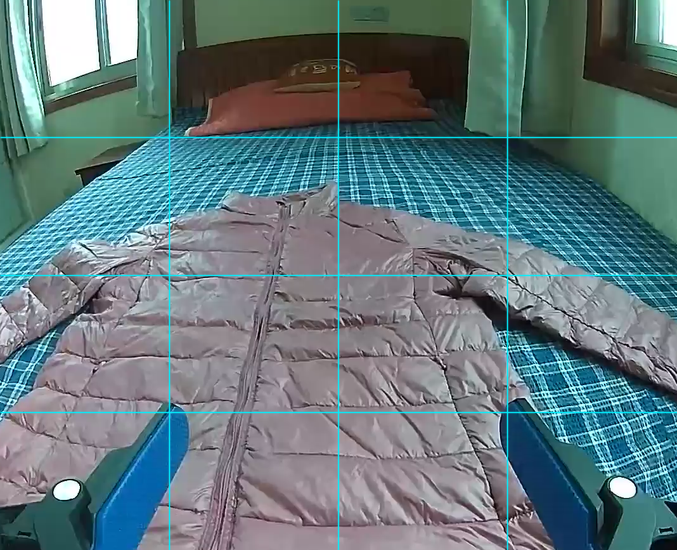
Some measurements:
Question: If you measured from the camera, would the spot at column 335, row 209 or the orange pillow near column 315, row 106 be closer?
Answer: spot at column 335, row 209

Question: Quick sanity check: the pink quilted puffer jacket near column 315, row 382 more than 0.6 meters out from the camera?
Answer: Nope.

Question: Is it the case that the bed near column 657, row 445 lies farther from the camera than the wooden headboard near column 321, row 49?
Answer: Nope.

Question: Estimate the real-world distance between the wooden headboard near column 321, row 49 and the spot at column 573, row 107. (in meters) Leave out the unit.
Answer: 1.212

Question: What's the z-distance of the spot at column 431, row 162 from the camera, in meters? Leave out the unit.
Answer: 0.938

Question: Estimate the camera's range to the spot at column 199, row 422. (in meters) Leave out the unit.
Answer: 0.288

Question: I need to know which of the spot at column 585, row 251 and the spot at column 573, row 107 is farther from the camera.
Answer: spot at column 573, row 107

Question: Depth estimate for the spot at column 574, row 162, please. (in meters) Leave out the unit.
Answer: 0.958

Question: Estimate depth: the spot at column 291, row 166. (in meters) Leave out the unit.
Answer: 0.922

